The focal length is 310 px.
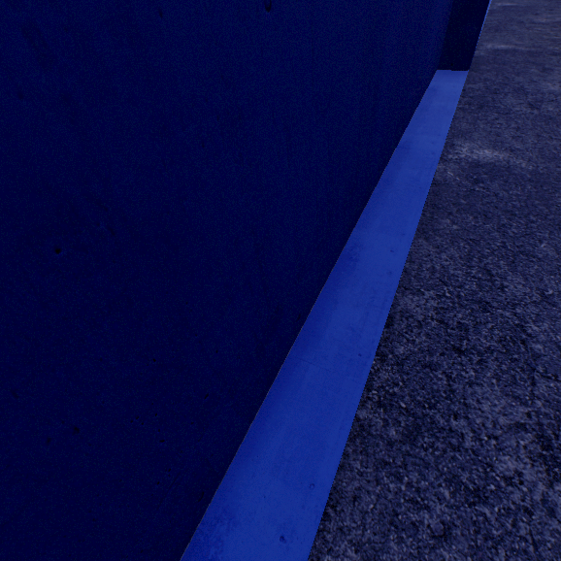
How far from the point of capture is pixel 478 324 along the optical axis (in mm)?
2039

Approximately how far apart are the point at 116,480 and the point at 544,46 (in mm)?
9077

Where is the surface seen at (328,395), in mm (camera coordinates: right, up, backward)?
(281, -664, -1792)

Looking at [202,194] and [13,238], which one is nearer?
[13,238]

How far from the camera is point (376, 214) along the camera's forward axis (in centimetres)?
285

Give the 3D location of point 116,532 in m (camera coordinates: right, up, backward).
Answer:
(-0.47, -0.73, -0.92)

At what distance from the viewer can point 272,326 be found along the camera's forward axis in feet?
5.22

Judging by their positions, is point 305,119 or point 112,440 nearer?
point 112,440

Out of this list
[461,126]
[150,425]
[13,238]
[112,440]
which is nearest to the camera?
[13,238]

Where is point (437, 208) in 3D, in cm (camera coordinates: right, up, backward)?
(149, 69, -290)

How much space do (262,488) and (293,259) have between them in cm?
114

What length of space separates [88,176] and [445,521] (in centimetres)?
188

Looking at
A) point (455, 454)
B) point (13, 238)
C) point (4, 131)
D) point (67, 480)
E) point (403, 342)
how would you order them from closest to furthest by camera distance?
point (4, 131) → point (13, 238) → point (67, 480) → point (455, 454) → point (403, 342)

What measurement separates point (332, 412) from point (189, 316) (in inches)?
45.3

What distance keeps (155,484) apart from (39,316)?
774mm

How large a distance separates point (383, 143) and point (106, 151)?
285 centimetres

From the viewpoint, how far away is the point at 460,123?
158 inches

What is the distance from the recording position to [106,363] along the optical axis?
71cm

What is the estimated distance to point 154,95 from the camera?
63cm

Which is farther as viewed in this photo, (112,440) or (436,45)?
(436,45)

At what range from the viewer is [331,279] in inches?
93.7

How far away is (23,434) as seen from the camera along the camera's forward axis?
0.59m

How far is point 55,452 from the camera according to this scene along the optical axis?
663 millimetres
